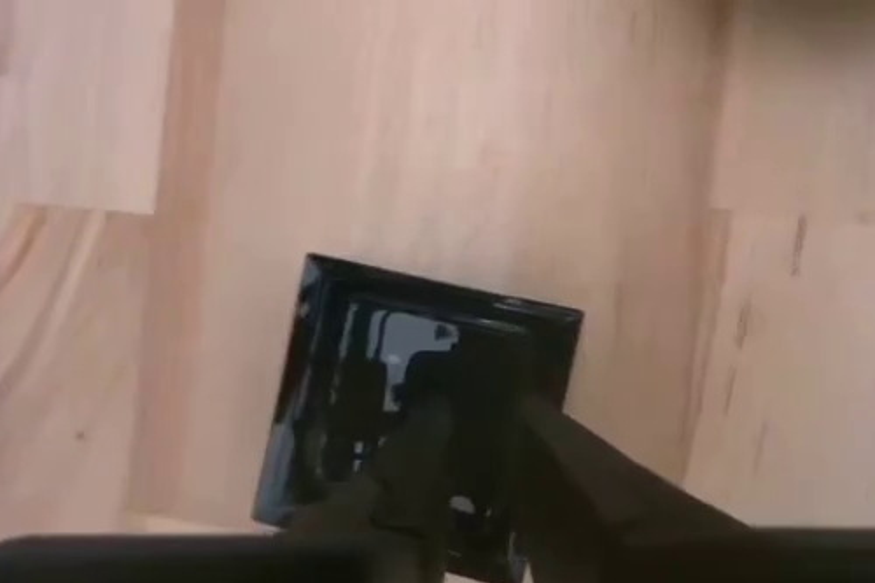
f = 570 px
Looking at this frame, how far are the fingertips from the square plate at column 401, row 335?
Approximately 30 mm.
